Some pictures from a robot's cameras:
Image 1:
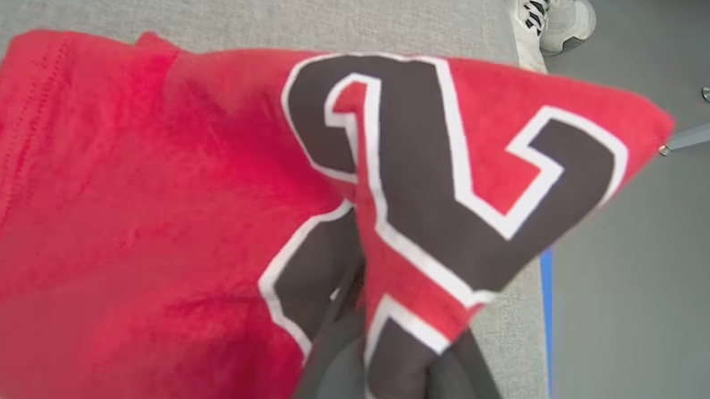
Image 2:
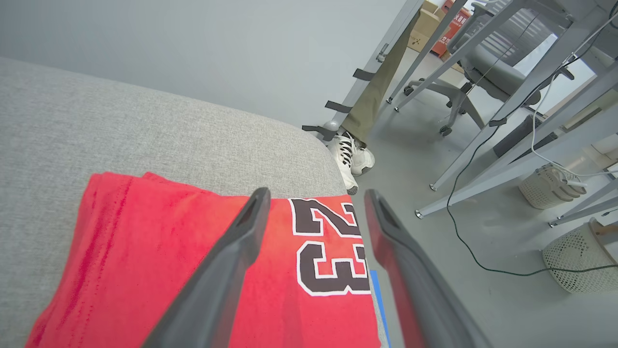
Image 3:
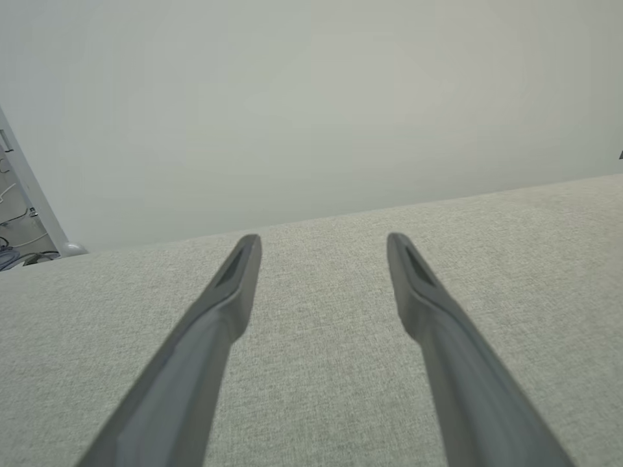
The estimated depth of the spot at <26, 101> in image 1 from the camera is 17.0 centimetres.
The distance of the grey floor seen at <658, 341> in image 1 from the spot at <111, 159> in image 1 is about 105.1 centimetres.
